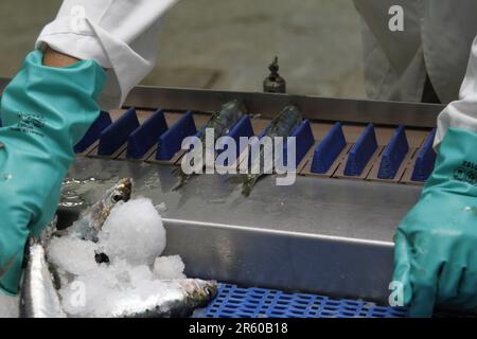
i need the depth for the silver fish near (169, 300)
No need to be exact. Tell me briefly.
The silver fish near (169, 300) sits about 175 centimetres away.
